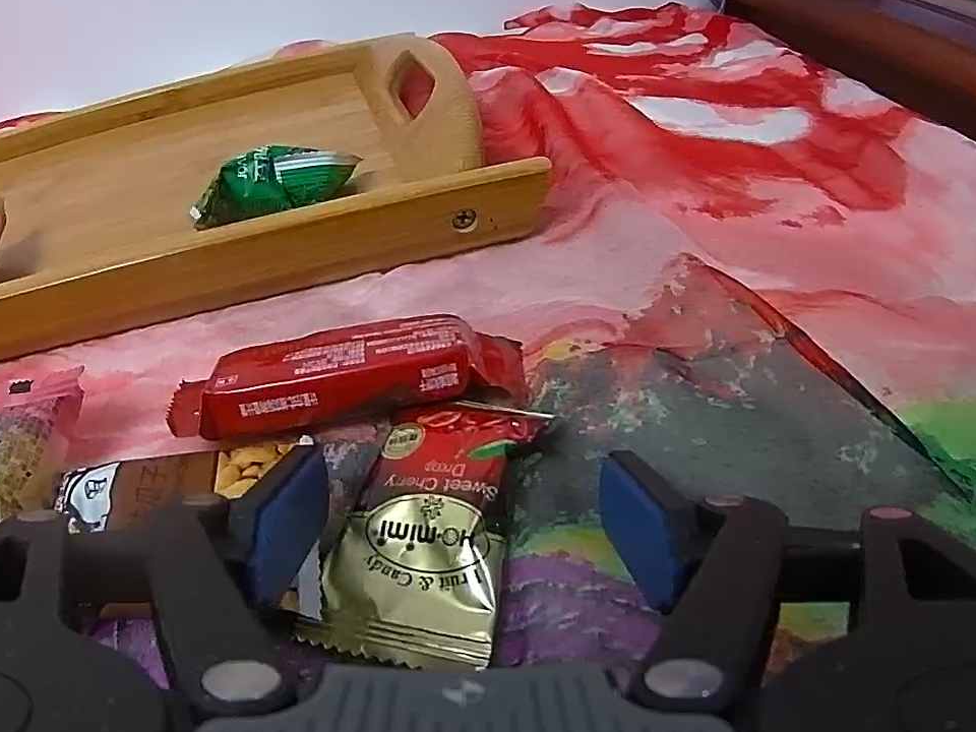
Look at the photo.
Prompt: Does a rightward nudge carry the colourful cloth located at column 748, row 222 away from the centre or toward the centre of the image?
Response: away from the centre

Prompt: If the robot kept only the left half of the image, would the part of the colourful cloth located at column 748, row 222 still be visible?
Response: no

